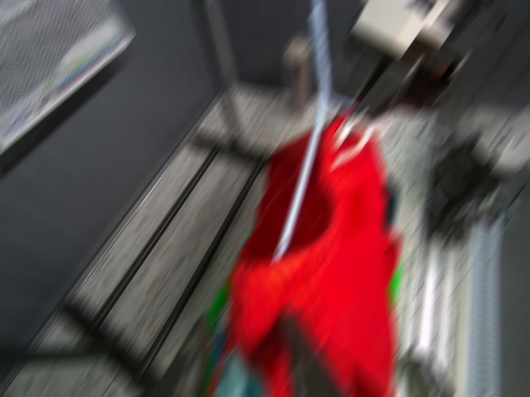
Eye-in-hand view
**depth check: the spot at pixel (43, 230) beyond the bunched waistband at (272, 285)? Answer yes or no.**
Yes.

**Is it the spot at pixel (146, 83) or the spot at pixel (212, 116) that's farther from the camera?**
The spot at pixel (212, 116).

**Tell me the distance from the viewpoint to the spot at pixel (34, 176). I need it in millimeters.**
425 mm.

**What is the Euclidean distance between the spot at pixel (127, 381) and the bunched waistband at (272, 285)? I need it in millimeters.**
498 mm.

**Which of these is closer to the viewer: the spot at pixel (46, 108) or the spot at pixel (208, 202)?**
The spot at pixel (46, 108).

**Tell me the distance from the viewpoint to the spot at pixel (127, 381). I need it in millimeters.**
398 mm.

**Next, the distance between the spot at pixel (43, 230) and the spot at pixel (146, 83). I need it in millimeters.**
434 mm.

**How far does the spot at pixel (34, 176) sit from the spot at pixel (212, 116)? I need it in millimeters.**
540 mm.

